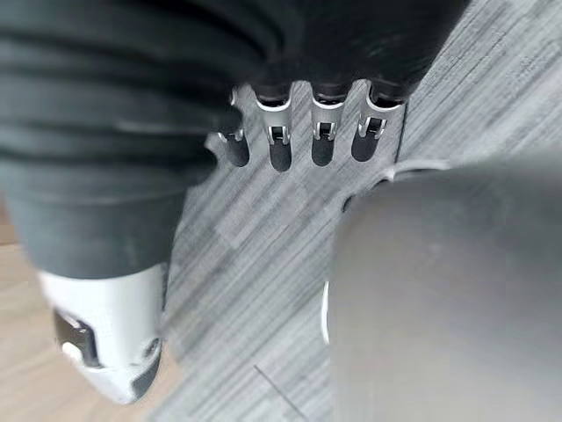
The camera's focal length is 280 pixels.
> Tell me the distance between the surface at (334, 220) and the surface at (148, 315).
[a] 34.7 inches
[b] 82.5 inches
[c] 53.5 inches
[d] 22.5 inches
[d] 22.5 inches
> Tell me the distance between the surface at (366, 398) and the surface at (413, 306).
[a] 3.7 inches
[b] 0.9 inches
[c] 7.3 inches
[d] 1.8 inches
[d] 1.8 inches
> Tell me the distance between the surface at (469, 83) and the surface at (214, 197).
[a] 78.3 inches
[b] 42.0 inches
[c] 22.5 inches
[d] 12.1 inches
[c] 22.5 inches
> How much depth separates the surface at (413, 306) from the surface at (469, 83)?
[a] 16.2 inches
[b] 4.5 inches
[c] 8.5 inches
[d] 30.9 inches
[a] 16.2 inches
> please estimate depth for the surface at (214, 197)
[a] 26.8 inches
[b] 42.9 inches
[c] 109.5 inches
[d] 68.5 inches
[a] 26.8 inches
> How much extra distance from the camera does the surface at (366, 398) have compared with the surface at (148, 315)?
[a] 1.7 inches
[b] 3.5 inches
[a] 1.7 inches
> The surface at (334, 220) is how far from the camera?
[a] 11.3 inches
[b] 24.3 inches
[c] 52.4 inches
[b] 24.3 inches
